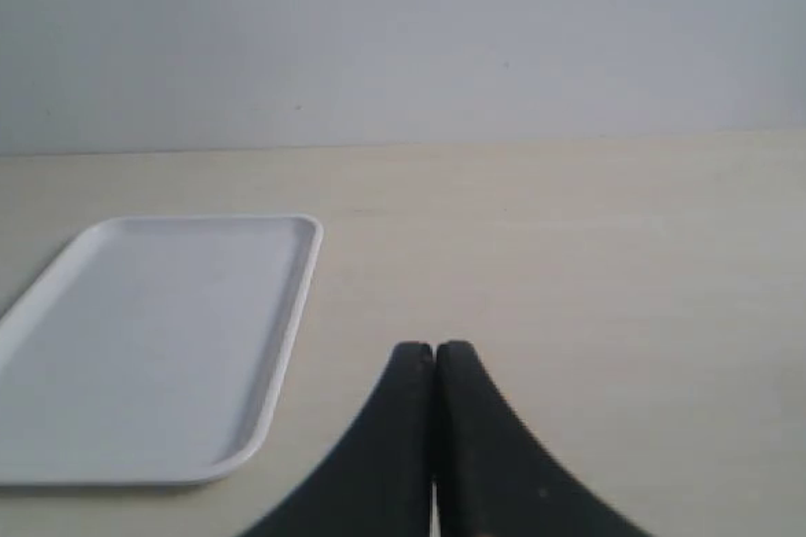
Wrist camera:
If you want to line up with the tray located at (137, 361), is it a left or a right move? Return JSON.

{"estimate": "left"}

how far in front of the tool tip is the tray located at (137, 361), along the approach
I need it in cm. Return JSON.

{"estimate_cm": 25.9}

